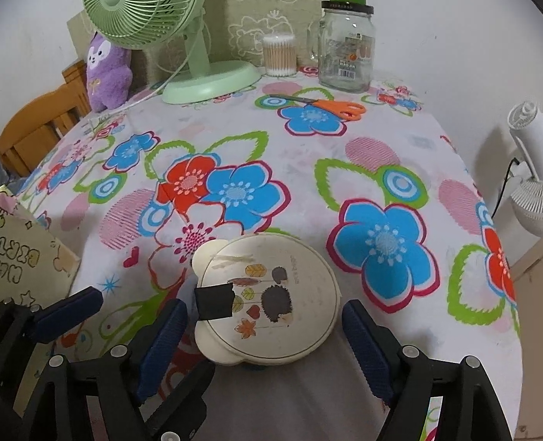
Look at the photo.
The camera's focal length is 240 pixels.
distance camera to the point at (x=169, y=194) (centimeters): 19
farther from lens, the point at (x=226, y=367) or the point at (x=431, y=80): point at (x=431, y=80)
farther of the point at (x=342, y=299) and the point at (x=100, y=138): point at (x=100, y=138)
